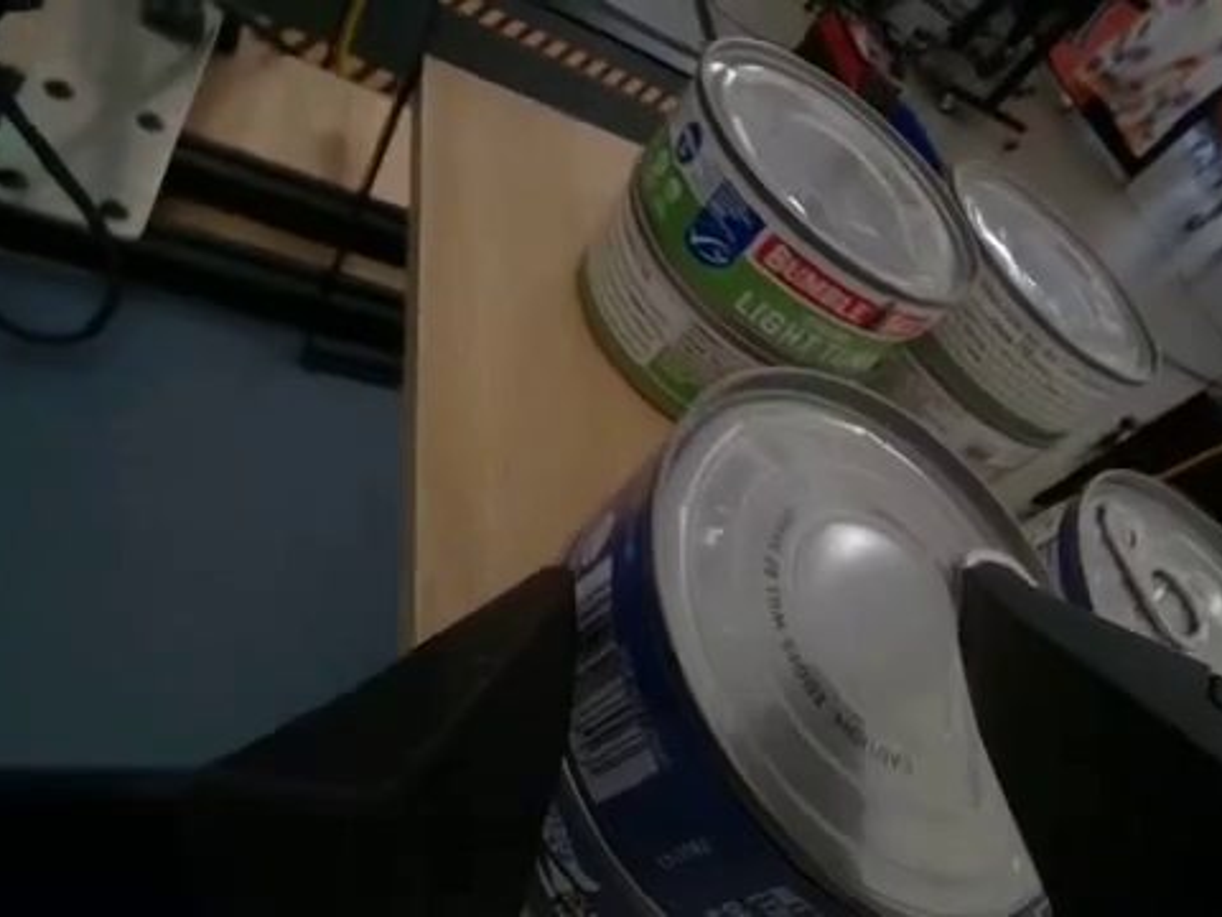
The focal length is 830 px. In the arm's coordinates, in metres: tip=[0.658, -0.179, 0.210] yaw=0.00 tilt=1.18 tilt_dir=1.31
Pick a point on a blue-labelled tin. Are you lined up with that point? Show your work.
Blue-labelled tin: pixel (810, 587)
Where the gripper would land if it went straight down: (769, 604)
Gap right in the image ≈ 0.004 m
Gap up in the image ≈ 0.002 m
Image right, in the arm's axes = (cos(yaw), sin(yaw)) = (cos(0.00), sin(0.00)) = (1.000, 0.000)
Image up, in the arm's axes = (-sin(yaw), cos(yaw)) = (0.000, 1.000)
Move = gap right * image right + gap up * image up = 0.004 * (1.000, 0.000) + 0.002 * (0.000, 1.000) = (0.004, 0.002) m
Goal = tip + move = (0.658, -0.179) + (0.004, 0.002) = (0.662, -0.177) m
Distance to move = sqrt(0.004^2 + 0.002^2) = 0.004 m
Lined up (within 0.02 m)? 0.004 < 0.02, so yes
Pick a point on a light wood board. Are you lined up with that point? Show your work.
Light wood board: pixel (479, 332)
Where the gripper would land if it went straight down: (769, 604)
Gap right in the image ≈ -0.036 m
Gap up in the image ≈ 0.093 m
Image right, in the arm's axes = (cos(yaw), sin(yaw)) = (cos(0.00), sin(0.00)) = (1.000, 0.000)
Image up, in the arm's axes = (-sin(yaw), cos(yaw)) = (0.000, 1.000)
Move = gap right * image right + gap up * image up = -0.036 * (1.000, 0.000) + 0.093 * (0.000, 1.000) = (-0.036, 0.093) m
Goal = tip + move = (0.658, -0.179) + (-0.036, 0.093) = (0.622, -0.086) m
Distance to move = sqrt((-0.036)^2 + 0.093^2) = 0.100 m
Lined up (within 0.02 m)? 0.100 >= 0.02, so no
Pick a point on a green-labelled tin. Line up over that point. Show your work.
Green-labelled tin: pixel (759, 230)
Where the gripper would land if it went straight down: (769, 604)
Gap right in the image ≈ 0.004 m
Gap up in the image ≈ 0.093 m
Image right, in the arm's axes = (cos(yaw), sin(yaw)) = (cos(0.00), sin(0.00)) = (1.000, 0.000)
Image up, in the arm's axes = (-sin(yaw), cos(yaw)) = (0.000, 1.000)
Move = gap right * image right + gap up * image up = 0.004 * (1.000, 0.000) + 0.093 * (0.000, 1.000) = (0.004, 0.093) m
Goal = tip + move = (0.658, -0.179) + (0.004, 0.093) = (0.662, -0.086) m
Distance to move = sqrt(0.004^2 + 0.093^2) = 0.093 m
Already lined up (within 0.02 m)? 0.093 >= 0.02, so no
